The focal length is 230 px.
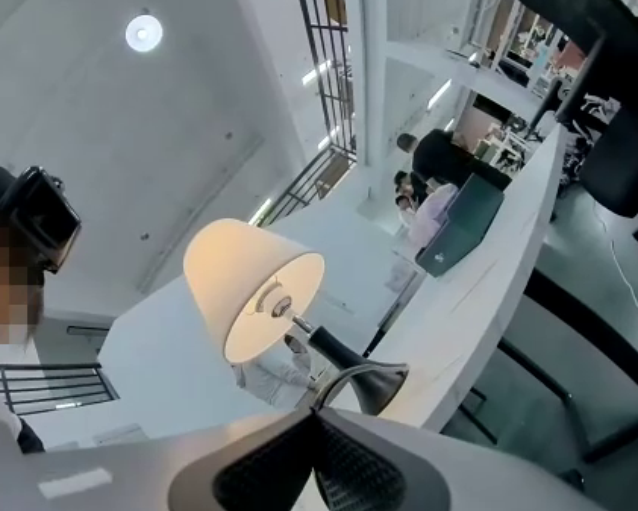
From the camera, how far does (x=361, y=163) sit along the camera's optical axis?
4536mm

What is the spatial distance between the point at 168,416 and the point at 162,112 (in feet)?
16.817

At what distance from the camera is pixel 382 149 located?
4.064 m

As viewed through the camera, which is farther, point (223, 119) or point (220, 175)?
point (220, 175)

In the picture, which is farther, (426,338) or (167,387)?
(167,387)

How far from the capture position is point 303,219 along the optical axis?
2642 millimetres

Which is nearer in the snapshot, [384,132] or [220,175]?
[384,132]

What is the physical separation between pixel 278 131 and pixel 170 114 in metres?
2.573

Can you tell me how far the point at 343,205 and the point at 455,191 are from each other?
88.37 inches

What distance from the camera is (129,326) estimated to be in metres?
2.543

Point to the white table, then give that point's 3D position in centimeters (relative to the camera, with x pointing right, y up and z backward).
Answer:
(509, 240), at (22.5, 2.6, -22.9)

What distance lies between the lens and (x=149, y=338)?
7.884 feet

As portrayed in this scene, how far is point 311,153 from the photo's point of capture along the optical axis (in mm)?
6916

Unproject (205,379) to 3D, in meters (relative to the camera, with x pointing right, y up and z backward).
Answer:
(-1.237, -1.292, -2.079)

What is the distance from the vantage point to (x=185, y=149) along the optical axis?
4.615 metres

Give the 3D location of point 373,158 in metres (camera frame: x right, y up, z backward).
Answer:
(1.017, 1.861, -4.259)

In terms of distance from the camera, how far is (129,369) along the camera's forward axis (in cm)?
227.4

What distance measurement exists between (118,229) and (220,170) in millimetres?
2840

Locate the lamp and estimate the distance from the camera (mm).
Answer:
(253, 313), 341 mm
